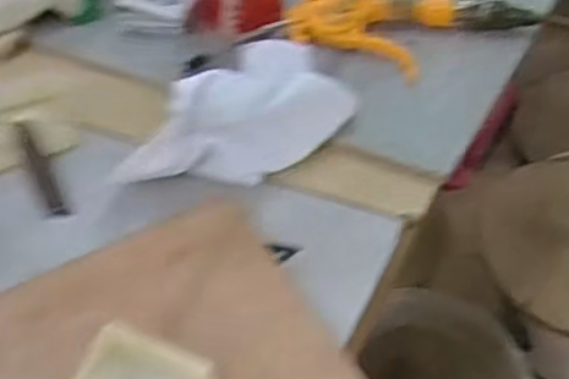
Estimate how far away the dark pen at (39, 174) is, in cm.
54.5
